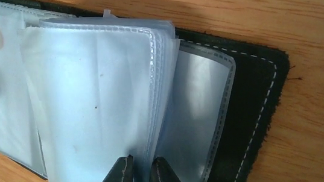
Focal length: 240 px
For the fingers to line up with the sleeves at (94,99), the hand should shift 0.02 meters left.
